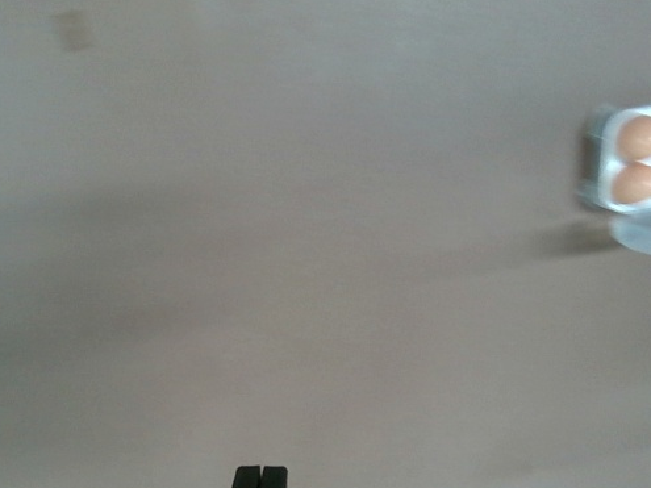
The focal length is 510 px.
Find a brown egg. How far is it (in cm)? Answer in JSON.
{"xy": [646, 136], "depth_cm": 46.9}
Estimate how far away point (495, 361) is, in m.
0.608
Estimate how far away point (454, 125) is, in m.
0.500
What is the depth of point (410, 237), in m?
0.539
